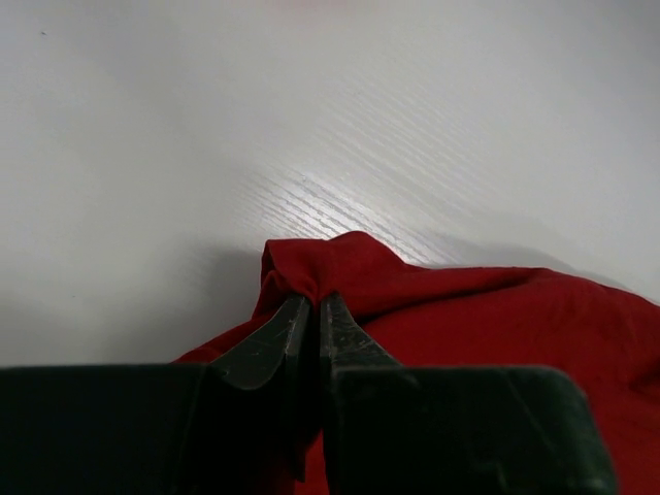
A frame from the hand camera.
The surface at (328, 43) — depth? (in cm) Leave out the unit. 21.0
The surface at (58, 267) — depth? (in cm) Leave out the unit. 16.2
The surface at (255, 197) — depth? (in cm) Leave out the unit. 19.4
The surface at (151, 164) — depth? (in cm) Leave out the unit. 17.6
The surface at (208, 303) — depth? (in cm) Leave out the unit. 18.4
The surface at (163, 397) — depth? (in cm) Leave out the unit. 3.2
